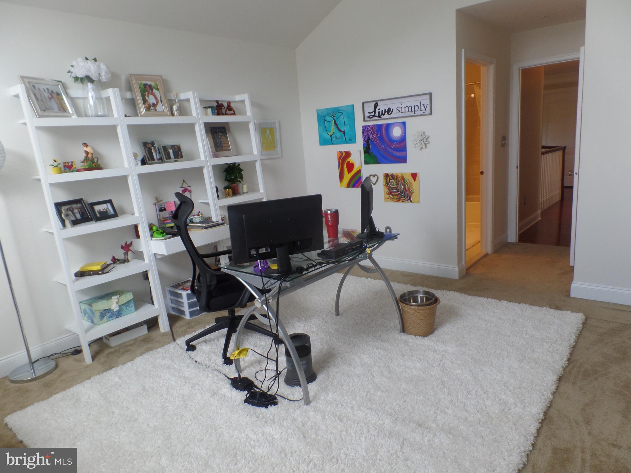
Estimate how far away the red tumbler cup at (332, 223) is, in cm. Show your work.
Edge pixels: (330, 208), (332, 238)
Real size ≈ 21.5 cm
Apparent size = √((332 - 330)² + (238 - 208)²) = 30 px
Focal length ≈ 420 px
Depth = focal length · real size / apparent size = 420 · 21.5 / 30 = 301.0 cm
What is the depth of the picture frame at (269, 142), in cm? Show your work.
Edge pixels: (267, 122), (271, 158)
Real size ≈ 39.9 cm
Apparent size = √((271 - 267)² + (158 - 122)²) = 36 px
Depth = focal length · real size / apparent size = 420 · 39.9 / 36 = 465.5 cm
